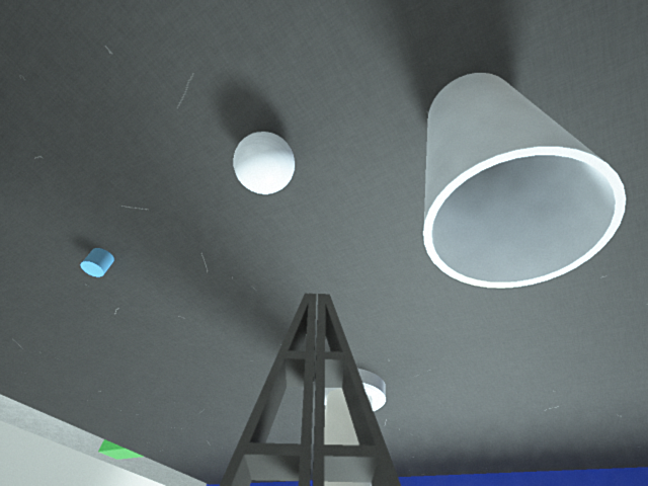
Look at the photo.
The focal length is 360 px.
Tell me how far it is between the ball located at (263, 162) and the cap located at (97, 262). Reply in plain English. About 223 mm apart.
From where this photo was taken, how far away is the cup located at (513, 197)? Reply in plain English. 193 mm.
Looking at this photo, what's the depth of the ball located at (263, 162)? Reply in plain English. About 219 mm from the camera.
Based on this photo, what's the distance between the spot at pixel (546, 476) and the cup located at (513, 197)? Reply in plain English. roughly 641 mm
